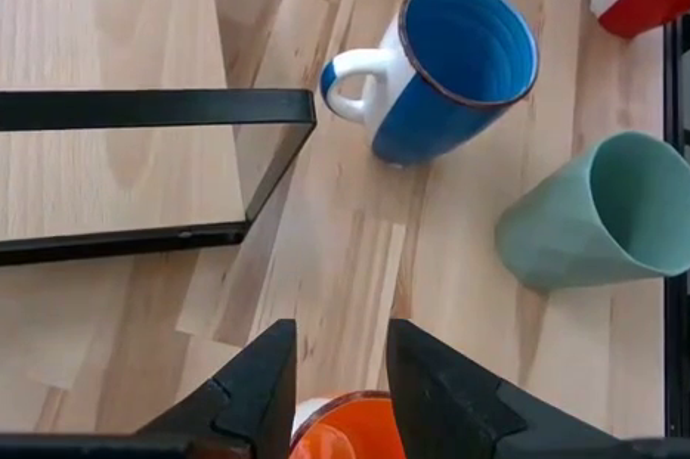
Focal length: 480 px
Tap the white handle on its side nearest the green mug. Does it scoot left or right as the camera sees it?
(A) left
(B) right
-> A
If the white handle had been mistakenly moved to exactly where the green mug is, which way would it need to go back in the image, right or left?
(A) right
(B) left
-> B
